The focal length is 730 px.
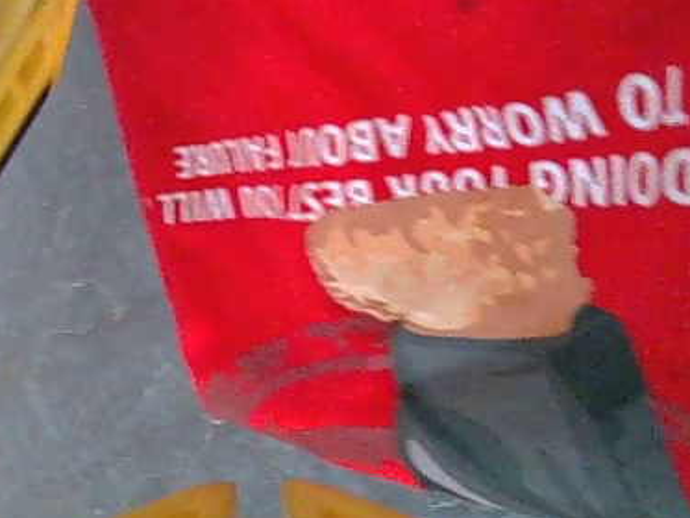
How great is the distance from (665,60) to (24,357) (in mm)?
384

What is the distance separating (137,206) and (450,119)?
159mm

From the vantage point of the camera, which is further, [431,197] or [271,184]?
[271,184]

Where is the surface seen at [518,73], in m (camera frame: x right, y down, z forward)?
(0.032, -0.034, 0.137)

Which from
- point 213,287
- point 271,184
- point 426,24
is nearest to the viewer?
point 426,24

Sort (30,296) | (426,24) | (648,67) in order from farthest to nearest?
(30,296) > (426,24) > (648,67)

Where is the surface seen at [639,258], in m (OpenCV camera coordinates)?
(0.050, 0.000, 0.131)

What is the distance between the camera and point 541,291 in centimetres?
14.5

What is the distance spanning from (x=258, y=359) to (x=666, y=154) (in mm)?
115

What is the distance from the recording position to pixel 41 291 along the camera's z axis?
360 mm

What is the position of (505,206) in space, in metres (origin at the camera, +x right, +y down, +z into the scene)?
(0.031, -0.010, 0.147)

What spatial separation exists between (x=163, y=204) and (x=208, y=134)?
0.03 meters

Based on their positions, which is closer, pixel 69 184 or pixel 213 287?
pixel 213 287

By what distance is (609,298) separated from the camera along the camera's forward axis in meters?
0.14

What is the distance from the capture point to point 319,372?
18.4 centimetres

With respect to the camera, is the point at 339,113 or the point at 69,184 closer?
the point at 339,113

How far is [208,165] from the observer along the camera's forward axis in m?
0.20

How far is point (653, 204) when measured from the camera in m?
0.13

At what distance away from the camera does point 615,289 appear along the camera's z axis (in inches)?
5.32

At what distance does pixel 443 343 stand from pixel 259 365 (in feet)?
0.20

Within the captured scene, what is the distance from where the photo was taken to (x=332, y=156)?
0.551 ft

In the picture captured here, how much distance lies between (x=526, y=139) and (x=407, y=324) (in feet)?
0.16

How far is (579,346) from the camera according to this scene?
14.0 cm
